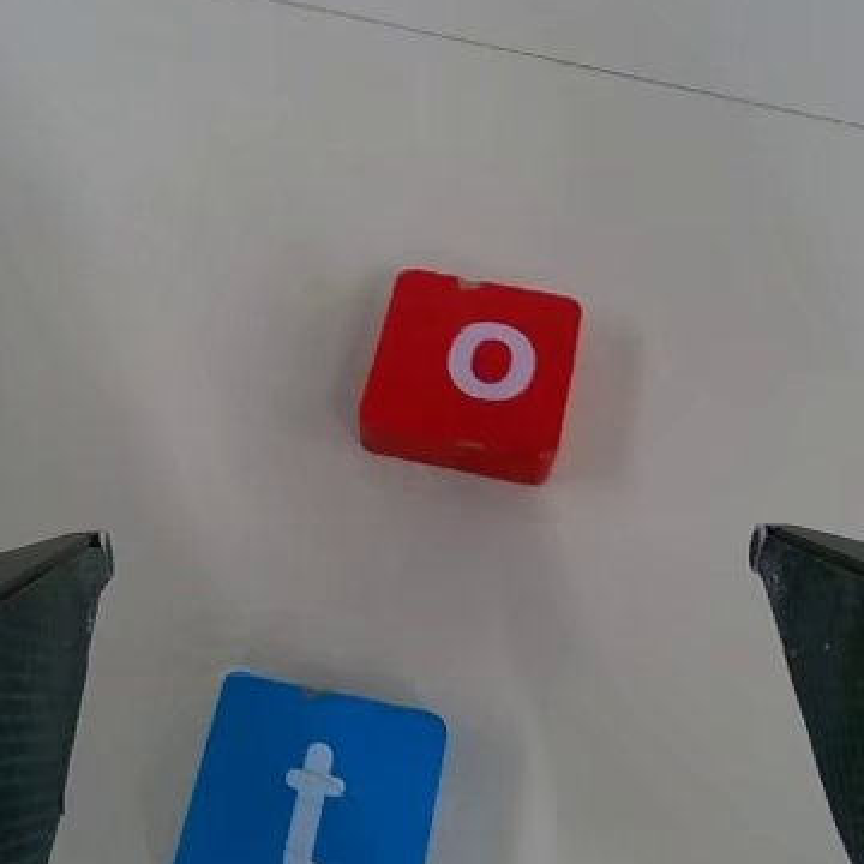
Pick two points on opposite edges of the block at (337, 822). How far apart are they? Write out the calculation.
Physical span ≈ 3.3 cm
Endpoints: (193, 792), (428, 842)
Apparent span = √((428 − 193)² + (842 − 792)²) = 240 px
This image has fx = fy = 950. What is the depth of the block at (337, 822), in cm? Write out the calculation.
Depth = focal length × physical span / apparent span = 950 × 3.3 / 240 = 13.1 cm
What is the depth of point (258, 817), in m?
0.131
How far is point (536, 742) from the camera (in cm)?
14.9
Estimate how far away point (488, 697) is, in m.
0.153
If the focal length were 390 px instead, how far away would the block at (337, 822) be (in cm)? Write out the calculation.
Depth = focal length × physical span / apparent span = 390 × 3.3 / 240 = 5.4 cm
